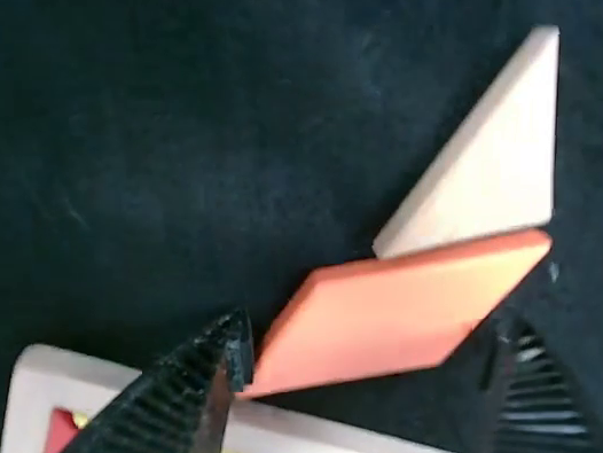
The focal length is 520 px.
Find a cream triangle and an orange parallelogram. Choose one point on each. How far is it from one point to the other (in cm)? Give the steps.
Cream triangle: pixel (490, 178), depth ≈ 10.5 cm
Orange parallelogram: pixel (404, 310), depth ≈ 11.6 cm
Offset across the image ≈ 3.1 cm
Depth offset = 11.6 - 10.5 = 1.1 cm
Total distance = sqrt(offset across the image^2 + depth offset^2) = sqrt(3.1^2 + 1.1^2) = 3.3 cm
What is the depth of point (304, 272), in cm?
11.6
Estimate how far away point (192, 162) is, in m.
0.104
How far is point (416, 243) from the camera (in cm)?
11.0
